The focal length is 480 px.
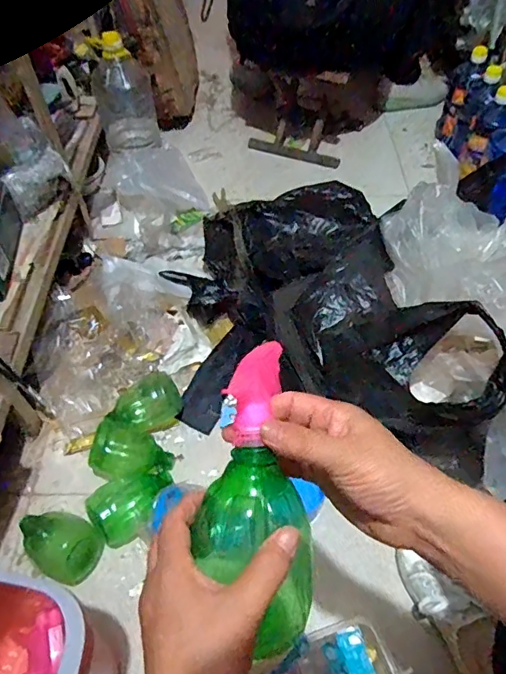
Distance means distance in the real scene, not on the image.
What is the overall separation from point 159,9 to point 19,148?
678 millimetres

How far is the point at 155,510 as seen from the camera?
2.391ft

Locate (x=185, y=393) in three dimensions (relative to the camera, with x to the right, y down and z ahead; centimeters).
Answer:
(-12.9, 10.8, 91.4)

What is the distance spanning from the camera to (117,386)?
941 millimetres

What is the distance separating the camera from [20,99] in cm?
96.1

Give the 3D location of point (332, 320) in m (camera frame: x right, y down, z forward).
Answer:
(0.106, -0.021, 0.642)

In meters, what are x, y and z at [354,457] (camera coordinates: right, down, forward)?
(0.062, 0.074, 0.295)

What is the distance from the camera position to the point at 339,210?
1157 mm

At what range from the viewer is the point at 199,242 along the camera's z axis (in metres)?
1.17

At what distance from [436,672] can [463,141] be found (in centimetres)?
116.7

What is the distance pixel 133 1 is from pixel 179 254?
701mm

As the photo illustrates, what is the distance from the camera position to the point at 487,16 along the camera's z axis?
1.27 metres

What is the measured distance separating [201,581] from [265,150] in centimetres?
133.9

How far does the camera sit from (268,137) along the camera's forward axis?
1.43m

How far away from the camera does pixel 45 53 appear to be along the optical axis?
117.7cm

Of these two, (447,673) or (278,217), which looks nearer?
(447,673)

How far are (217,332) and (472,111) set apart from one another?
870mm

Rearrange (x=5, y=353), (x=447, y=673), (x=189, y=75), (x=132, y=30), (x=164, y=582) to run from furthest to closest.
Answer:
(x=189, y=75), (x=132, y=30), (x=5, y=353), (x=447, y=673), (x=164, y=582)

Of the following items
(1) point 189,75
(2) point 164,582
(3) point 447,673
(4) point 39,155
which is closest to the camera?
(2) point 164,582

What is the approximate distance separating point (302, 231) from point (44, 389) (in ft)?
2.24

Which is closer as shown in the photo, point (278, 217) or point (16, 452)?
point (16, 452)

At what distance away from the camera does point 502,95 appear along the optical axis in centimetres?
111.0

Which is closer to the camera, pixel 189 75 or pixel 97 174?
pixel 97 174
